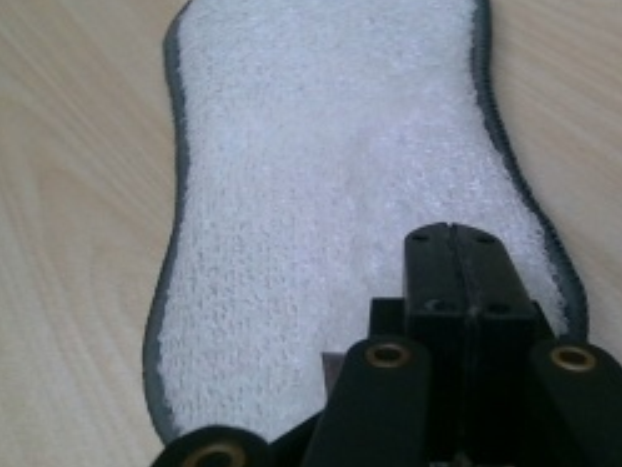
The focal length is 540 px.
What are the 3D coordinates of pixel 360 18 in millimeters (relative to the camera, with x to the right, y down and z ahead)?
(15, -62, 156)

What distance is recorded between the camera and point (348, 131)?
0.467ft

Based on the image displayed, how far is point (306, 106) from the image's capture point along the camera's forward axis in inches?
5.81

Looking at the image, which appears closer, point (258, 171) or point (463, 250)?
point (463, 250)

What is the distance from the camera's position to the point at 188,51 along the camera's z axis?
0.547ft

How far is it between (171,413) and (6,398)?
53mm

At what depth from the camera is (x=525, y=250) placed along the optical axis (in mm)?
100

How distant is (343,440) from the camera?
5.6 centimetres

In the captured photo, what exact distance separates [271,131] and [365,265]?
0.056 meters

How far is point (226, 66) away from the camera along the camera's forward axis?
160 mm

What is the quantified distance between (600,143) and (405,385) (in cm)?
10.6

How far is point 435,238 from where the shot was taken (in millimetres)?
94

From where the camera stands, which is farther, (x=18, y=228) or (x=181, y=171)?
(x=18, y=228)

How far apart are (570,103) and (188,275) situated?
0.111 m

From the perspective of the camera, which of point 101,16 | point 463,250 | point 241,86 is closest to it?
point 463,250

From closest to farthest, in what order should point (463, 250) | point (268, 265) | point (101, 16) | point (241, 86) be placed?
point (463, 250) → point (268, 265) → point (241, 86) → point (101, 16)

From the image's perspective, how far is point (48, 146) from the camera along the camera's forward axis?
18.4 centimetres

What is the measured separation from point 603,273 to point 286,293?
0.247 ft

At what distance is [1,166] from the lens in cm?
18.6

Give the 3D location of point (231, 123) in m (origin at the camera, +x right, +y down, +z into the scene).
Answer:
(-0.021, -0.030, 0.151)

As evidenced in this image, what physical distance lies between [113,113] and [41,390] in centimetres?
8.6

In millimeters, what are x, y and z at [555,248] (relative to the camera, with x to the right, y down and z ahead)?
(54, 3, 113)
